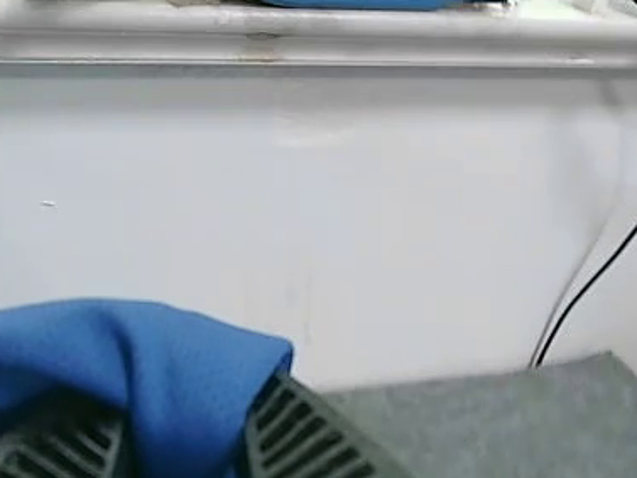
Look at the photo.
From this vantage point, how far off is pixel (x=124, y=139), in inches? 15.0 in
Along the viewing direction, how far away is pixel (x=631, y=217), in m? 0.540 m
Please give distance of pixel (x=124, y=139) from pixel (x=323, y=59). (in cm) 11.1 cm
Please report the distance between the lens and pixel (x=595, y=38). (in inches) 17.6 in
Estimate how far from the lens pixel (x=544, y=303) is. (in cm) 55.5 cm
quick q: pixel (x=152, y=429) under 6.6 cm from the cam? no
